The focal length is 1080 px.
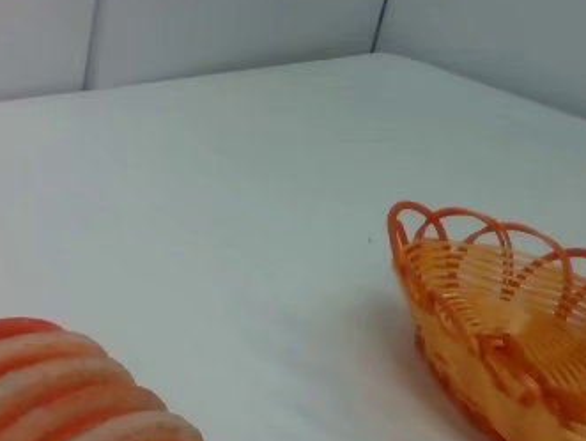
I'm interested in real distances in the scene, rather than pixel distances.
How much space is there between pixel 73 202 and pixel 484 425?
0.213m

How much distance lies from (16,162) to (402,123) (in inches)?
12.27

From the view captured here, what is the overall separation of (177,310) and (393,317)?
0.096 m

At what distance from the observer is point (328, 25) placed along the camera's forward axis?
33.74 inches

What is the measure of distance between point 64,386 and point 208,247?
0.205 m

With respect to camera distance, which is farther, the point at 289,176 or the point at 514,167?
the point at 514,167

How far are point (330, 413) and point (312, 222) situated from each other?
0.175m

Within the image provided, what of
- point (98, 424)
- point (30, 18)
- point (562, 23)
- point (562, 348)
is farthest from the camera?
point (562, 23)

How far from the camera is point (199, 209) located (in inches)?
20.15

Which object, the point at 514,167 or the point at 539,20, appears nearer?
the point at 514,167

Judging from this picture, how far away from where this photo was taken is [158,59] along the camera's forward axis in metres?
0.686

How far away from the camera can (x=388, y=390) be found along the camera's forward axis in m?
0.394

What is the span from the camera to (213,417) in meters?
0.350

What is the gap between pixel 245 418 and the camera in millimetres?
354

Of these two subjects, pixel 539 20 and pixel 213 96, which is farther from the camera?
pixel 539 20

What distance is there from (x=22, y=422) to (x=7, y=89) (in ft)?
1.159

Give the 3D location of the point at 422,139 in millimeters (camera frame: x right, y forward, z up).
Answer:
(86, 719, 54)

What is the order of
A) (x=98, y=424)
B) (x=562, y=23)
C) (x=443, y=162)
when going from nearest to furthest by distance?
(x=98, y=424), (x=443, y=162), (x=562, y=23)

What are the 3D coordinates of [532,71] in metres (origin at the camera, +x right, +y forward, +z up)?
(0.196, 0.896, 0.122)

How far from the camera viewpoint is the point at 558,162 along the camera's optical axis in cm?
74.3

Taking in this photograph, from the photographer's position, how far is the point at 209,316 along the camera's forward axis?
0.415 meters

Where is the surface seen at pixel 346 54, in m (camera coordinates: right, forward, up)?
(0.044, 0.904, 0.138)

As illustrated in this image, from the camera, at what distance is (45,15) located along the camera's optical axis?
58.6 cm
